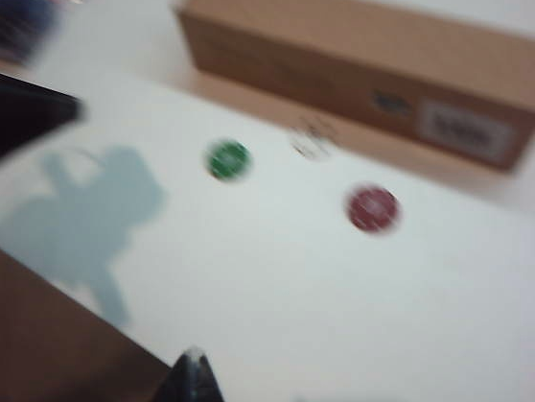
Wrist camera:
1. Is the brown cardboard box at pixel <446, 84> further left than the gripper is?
Nope
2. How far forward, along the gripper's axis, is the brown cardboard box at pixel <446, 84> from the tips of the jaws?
0.230 m
